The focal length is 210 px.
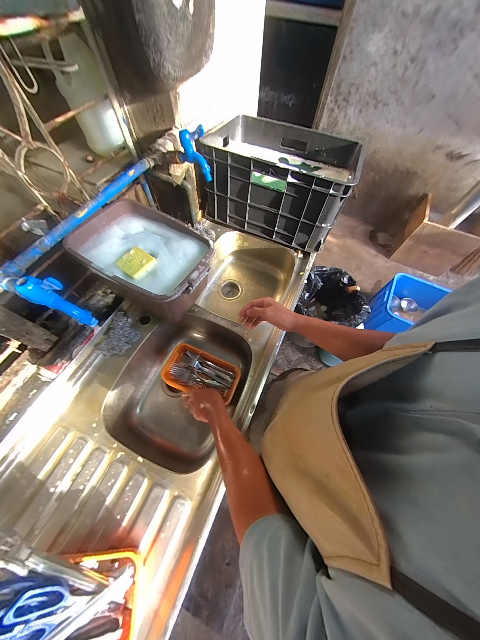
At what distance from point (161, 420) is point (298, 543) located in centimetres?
52.3

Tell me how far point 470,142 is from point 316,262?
1140 millimetres

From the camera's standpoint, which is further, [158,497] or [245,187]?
[245,187]

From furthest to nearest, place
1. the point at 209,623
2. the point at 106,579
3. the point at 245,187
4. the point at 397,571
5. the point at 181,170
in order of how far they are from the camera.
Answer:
the point at 209,623
the point at 245,187
the point at 181,170
the point at 106,579
the point at 397,571

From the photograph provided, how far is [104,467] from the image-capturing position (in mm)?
481

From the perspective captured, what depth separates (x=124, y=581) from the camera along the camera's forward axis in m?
0.381

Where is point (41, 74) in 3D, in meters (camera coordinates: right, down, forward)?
(-0.527, -0.654, 0.549)

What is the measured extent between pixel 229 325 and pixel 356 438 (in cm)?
48.4

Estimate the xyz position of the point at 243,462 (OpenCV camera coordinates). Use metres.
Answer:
(0.007, 0.260, 0.375)

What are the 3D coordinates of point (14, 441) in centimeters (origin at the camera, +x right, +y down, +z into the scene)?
(-53.7, 28.9, 49.0)

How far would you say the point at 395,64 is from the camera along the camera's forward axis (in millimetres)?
1276

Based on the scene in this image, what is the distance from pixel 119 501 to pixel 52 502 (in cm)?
14.5

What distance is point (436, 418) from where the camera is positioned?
16.2cm

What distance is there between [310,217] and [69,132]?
88.1cm

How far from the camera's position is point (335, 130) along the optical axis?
1.582 meters

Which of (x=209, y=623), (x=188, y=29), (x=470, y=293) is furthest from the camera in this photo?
(x=209, y=623)

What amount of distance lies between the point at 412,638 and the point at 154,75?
0.821 meters

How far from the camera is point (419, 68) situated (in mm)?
1163

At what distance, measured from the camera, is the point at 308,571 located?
19.6cm

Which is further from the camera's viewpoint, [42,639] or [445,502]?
[42,639]

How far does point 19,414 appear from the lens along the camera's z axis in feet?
1.756

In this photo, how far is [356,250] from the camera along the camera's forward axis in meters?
1.749

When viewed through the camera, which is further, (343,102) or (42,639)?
(343,102)
